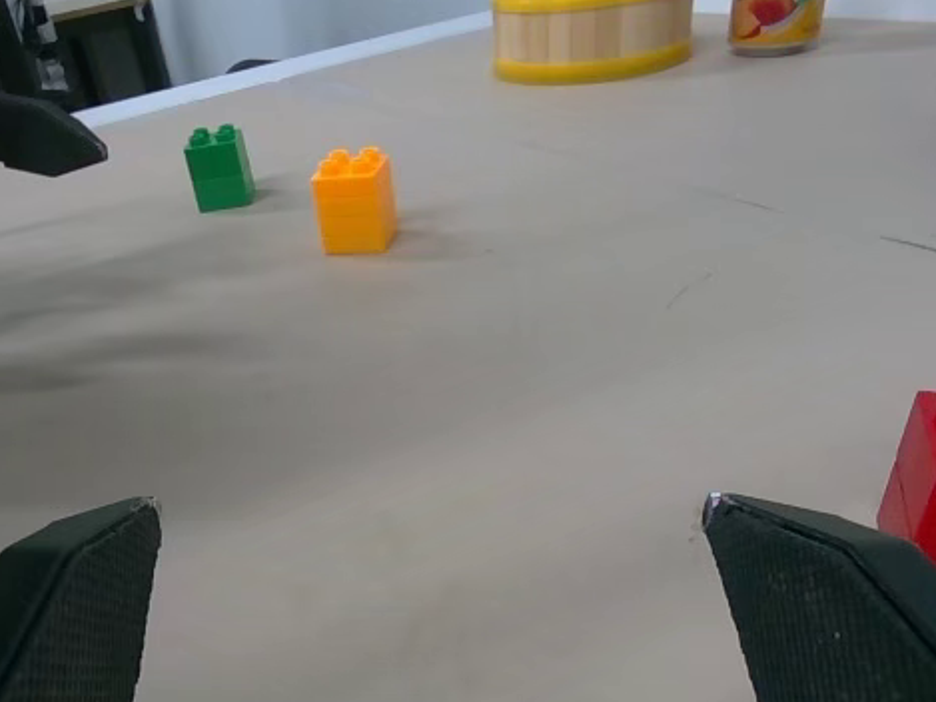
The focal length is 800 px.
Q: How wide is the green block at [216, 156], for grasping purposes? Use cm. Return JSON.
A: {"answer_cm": 3.3}
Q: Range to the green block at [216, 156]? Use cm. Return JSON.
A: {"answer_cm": 44.1}
